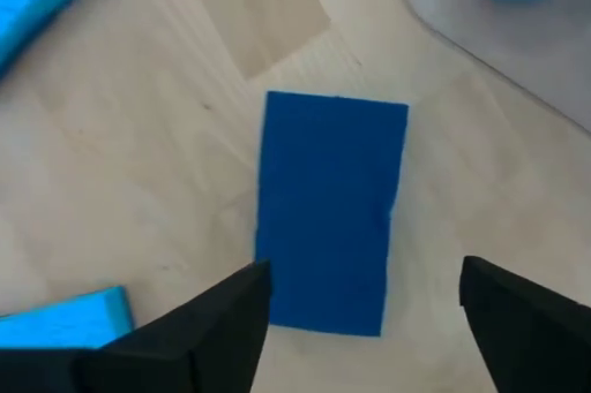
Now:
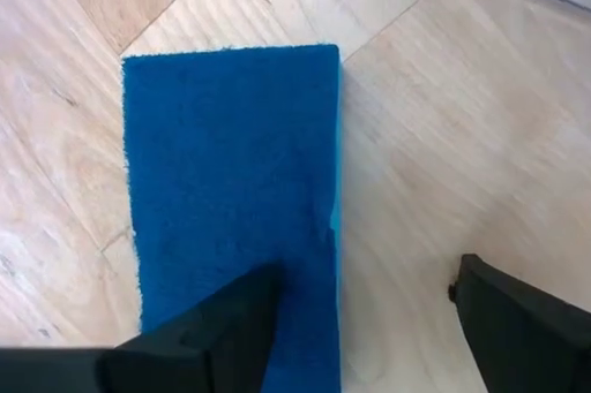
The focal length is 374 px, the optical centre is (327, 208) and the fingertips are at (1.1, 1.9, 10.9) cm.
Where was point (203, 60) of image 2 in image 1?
[322, 101]
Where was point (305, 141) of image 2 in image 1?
[378, 161]
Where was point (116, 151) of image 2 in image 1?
[238, 146]
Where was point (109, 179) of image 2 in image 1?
[228, 164]
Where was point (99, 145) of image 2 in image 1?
[225, 140]
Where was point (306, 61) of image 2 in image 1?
[387, 113]
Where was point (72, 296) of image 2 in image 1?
[189, 244]
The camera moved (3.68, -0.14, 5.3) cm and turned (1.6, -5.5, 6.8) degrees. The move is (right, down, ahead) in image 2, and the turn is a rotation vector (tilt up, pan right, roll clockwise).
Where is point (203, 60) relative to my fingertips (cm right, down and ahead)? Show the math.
In image 1: (322, 101)
Lens distortion: small
With the camera's turn undone = (322, 101) rotated by (-1.6, 5.5, -6.8) degrees = (346, 111)
Disparity in x = 346 − 203 = 143 px
Pixels from centre = 346 − 327 = 19 px
Depth = (focal length × move right − pixels from centre × move ahead) / disparity = (374 × 3.68 − 19 × 5.3) / 143 = (1376.32 − 100.7) / 143 = 1275.62 / 143 = 8.9 cm
Right of the camera = (x − centre x) × depth / focal length = (203 − 327) × 8.9 / 374 = -3.0 cm
Down from the camera = (y − centre y) × depth / focal length = (60 − 208) × 8.9 / 374 = -3.5 cm
Offset = (right, down, depth) − fingertips = (-3.0, -3.5, 8.9) − (1.1, 1.9, 10.9) = (-4.1, -5.4, -2.0) cm
Between the fingers? no
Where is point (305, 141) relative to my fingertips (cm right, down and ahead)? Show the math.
In image 1: (378, 161)
Lens distortion: small
With the camera's turn undone = (378, 161) rotated by (-1.6, 5.5, -6.8) degrees = (409, 163)
Disparity in x = 409 − 305 = 104 px
Pixels from centre = 409 − 327 = 82 px
Depth = (focal length × move right − pixels from centre × move ahead) / disparity = (374 × 3.68 − 82 × 5.3) / 104 = (1376.32 − 434.6) / 104 = 941.72 / 104 = 9.1 cm
Right of the camera = (x − centre x) × depth / focal length = (305 − 327) × 9.1 / 374 = -0.5 cm
Down from the camera = (y − centre y) × depth / focal length = (141 − 208) × 9.1 / 374 = -1.6 cm
Offset = (right, down, depth) − fingertips = (-0.5, -1.6, 9.1) − (1.1, 1.9, 10.9) = (-1.6, -3.5, -1.8) cm
Between the fingers? no
